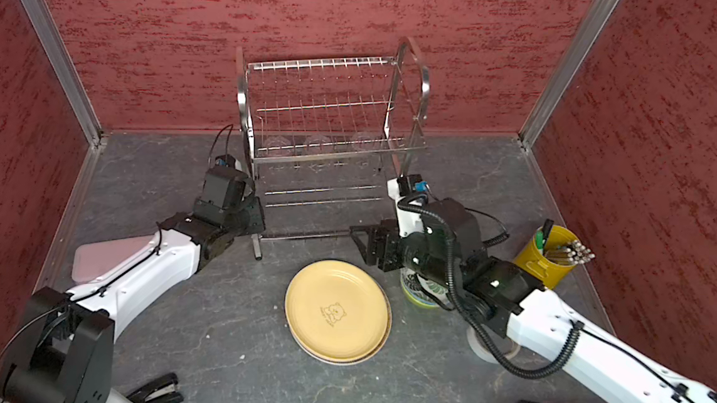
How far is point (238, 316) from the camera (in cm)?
91.6
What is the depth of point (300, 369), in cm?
85.1
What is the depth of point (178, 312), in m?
0.92
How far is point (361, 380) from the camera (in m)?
0.84
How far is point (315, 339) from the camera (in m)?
0.85
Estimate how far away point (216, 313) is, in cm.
91.7
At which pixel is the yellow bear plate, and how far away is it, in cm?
(336, 312), 88.6 cm
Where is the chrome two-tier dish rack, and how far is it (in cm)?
(323, 162), 104.4 cm
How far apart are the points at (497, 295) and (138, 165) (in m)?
0.91
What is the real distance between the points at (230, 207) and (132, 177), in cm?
54.3
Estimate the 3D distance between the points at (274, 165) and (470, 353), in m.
0.55
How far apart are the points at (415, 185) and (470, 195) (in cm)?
50.0
